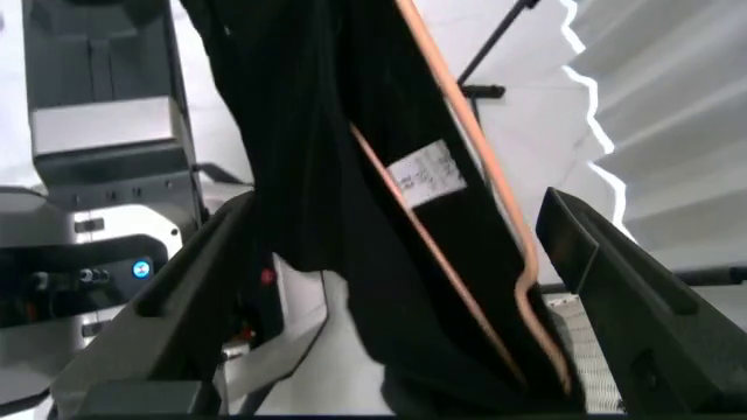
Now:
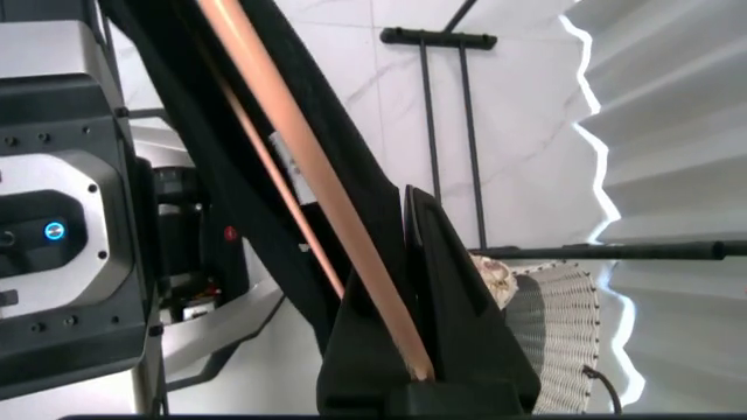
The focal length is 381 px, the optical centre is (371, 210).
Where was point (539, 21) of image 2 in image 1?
[545, 71]
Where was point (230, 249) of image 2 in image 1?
[266, 292]
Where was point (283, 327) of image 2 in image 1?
[315, 367]
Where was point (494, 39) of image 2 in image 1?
[502, 89]
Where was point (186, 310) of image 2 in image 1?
[224, 352]
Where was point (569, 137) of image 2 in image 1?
[582, 175]
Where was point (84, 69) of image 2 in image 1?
[171, 134]
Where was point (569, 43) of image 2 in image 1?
[572, 90]
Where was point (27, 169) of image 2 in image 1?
[123, 217]
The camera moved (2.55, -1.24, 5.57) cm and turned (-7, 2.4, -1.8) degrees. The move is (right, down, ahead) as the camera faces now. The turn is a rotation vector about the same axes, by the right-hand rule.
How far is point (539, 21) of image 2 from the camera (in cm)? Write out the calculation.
Same point in image 1: (545, 71)
Lens distortion: small
Without the rotation = (545, 71) rotated by (7, -2.4, 1.8) degrees = (540, 24)
Shift in y = 24 - 21 = 3 px, too small to triangulate
Estimated depth: about 137.4 cm
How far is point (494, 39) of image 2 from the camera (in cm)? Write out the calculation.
Same point in image 1: (502, 89)
Lens distortion: small
Without the rotation = (502, 89) rotated by (7, -2.4, 1.8) degrees = (495, 42)
Shift in y = 42 - 39 = 3 px, too small to triangulate
Estimated depth: about 128.6 cm
